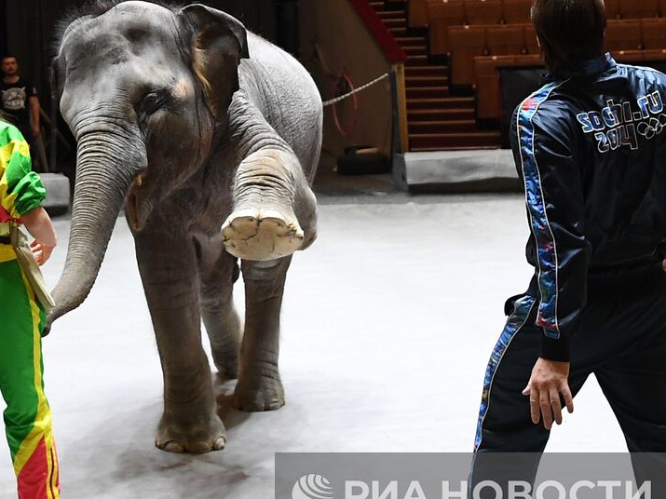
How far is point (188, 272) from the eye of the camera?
4077 mm

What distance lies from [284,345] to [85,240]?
245 centimetres

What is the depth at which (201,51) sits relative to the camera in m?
3.89

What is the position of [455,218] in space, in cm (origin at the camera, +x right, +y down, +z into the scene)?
(91, -24, 953)

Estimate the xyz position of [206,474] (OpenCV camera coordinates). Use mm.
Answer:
(-394, 699, 3933)

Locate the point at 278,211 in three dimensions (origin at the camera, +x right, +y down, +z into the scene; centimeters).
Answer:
(-15, -10, 334)

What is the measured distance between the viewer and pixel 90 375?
5.24 metres

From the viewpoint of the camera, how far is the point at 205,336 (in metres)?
5.99

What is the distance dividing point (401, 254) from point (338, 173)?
523cm

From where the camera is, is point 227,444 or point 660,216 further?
point 227,444

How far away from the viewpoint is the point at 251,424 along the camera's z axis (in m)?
4.46

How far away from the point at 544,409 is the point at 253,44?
109 inches

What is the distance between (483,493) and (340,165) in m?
10.7

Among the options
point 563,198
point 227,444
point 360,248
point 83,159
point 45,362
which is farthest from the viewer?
point 360,248

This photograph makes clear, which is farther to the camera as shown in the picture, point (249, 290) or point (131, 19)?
point (249, 290)

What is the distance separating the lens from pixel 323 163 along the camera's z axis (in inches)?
596

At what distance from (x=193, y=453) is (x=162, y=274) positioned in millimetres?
609

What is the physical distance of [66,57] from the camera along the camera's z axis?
3706 mm

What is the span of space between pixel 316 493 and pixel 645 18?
9580 mm

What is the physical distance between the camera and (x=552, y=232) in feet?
7.75

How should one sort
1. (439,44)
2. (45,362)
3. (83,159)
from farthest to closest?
(439,44)
(45,362)
(83,159)

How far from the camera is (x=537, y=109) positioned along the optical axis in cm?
243

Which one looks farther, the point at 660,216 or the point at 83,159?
the point at 83,159
